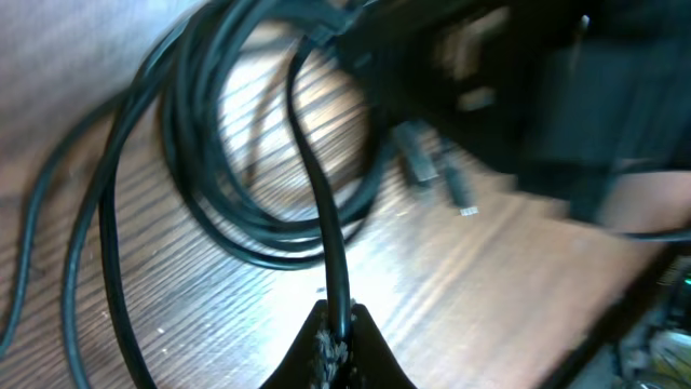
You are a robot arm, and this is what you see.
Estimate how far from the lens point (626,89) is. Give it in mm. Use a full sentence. In camera coordinates, point (626,89) has a depth of 76 millimetres.
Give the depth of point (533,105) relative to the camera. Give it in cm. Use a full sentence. Seen from the camera, point (533,105) lies at a depth of 9.3 centimetres.
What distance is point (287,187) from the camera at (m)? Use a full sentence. The estimated depth of point (287,187) from the camera is 0.162 metres.
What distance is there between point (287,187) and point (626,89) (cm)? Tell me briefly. Straight-line distance, point (287,187) to point (626,89): 12.5 centimetres.
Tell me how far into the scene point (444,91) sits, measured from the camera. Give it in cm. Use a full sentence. Along the camera's viewing axis, point (444,91) is 12.4 centimetres out.
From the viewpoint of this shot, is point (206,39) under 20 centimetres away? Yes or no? Yes
